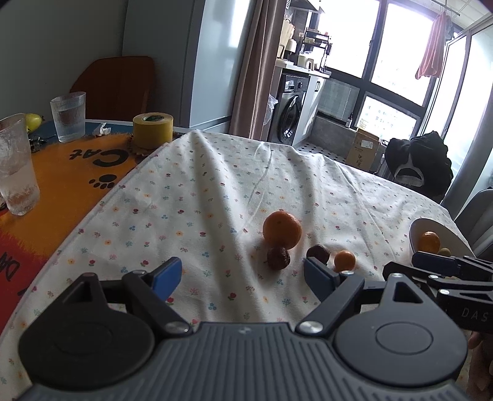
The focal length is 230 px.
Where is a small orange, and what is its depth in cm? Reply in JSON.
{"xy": [281, 229], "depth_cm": 23.8}
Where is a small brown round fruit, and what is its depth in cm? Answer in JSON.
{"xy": [278, 256], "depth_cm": 21.9}
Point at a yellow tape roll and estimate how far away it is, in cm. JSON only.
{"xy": [153, 128], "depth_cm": 37.4}
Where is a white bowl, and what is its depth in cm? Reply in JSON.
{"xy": [418, 231], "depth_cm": 28.2}
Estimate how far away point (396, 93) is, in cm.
196.7
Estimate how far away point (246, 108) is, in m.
1.127
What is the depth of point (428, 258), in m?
0.159
